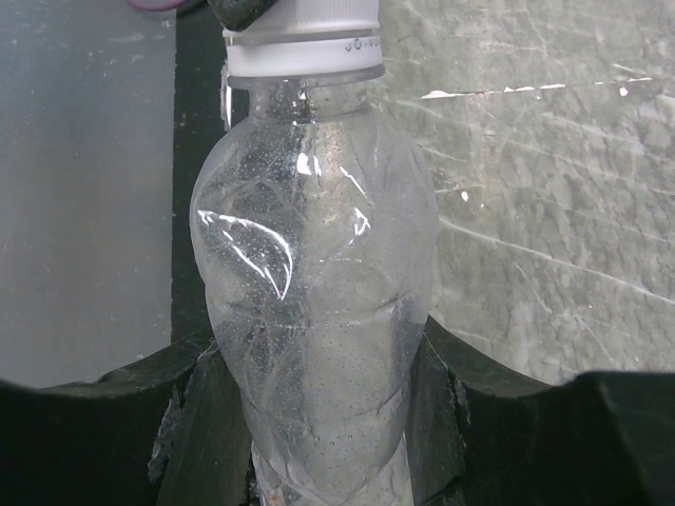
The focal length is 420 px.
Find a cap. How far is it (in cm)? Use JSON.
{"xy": [303, 37], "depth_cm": 7.0}
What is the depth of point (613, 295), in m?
0.30
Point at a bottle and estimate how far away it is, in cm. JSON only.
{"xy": [314, 213], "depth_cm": 7.4}
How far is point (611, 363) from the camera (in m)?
0.30
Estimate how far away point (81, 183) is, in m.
0.39
